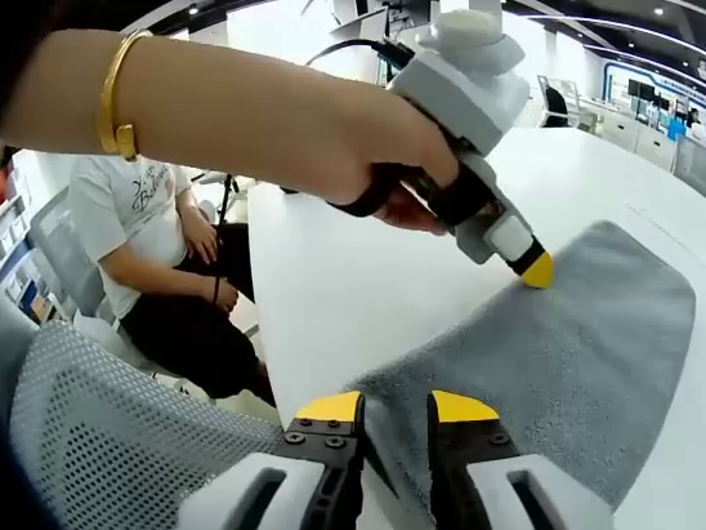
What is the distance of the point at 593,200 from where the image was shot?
0.305 m

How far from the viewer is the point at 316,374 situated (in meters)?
0.192

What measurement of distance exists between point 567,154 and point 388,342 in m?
0.667

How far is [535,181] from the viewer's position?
37.2cm

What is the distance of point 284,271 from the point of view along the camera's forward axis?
296mm

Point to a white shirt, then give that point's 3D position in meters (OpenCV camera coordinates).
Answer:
(157,243), at (-0.536, -0.062, 0.598)

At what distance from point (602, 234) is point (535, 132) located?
62.9 centimetres

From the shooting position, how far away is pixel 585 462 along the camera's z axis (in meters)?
0.086

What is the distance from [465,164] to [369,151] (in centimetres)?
4.9

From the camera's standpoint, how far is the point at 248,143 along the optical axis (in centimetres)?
9.8

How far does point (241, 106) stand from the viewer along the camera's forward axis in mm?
86

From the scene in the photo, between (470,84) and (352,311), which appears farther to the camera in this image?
(352,311)

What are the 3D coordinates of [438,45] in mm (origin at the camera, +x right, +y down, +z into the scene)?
(38, -110, 97)

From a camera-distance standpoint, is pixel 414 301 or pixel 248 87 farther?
pixel 414 301

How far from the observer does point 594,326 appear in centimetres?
15.5

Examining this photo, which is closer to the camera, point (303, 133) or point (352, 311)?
point (303, 133)

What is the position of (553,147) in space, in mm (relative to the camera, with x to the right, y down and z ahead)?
(511, -318, 519)

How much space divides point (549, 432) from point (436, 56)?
22.7 centimetres
